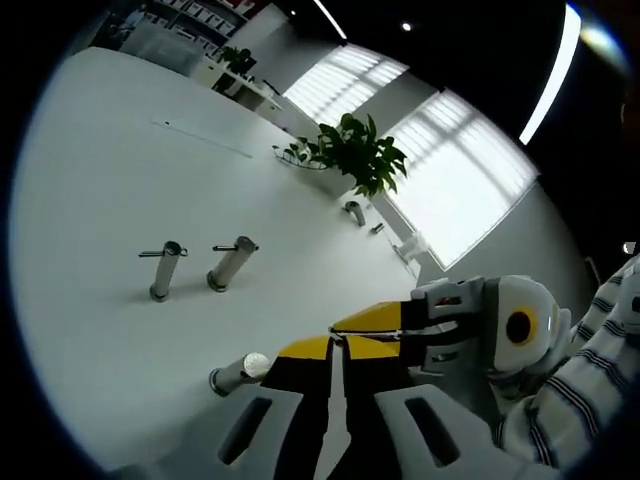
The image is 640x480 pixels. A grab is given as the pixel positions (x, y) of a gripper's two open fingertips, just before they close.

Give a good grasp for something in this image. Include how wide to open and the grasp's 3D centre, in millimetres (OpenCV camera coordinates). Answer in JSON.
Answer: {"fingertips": [[219, 237], [245, 292]], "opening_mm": 64, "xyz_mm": [-98, 18, 184]}

